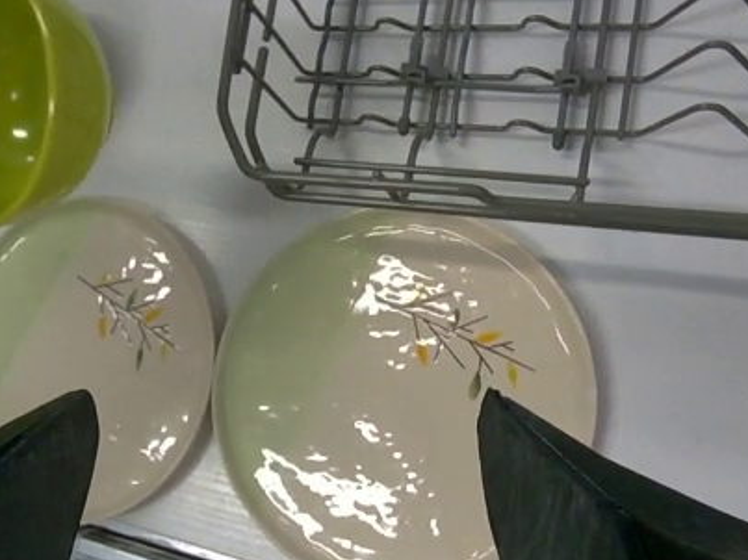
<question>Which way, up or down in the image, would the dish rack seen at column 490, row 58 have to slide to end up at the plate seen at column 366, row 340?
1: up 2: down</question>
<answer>2: down</answer>
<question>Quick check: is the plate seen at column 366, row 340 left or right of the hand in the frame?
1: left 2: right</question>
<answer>2: right</answer>
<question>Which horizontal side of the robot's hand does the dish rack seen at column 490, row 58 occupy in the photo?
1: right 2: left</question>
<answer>1: right</answer>
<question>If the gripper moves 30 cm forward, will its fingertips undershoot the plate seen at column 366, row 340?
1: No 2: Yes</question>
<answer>1: No</answer>
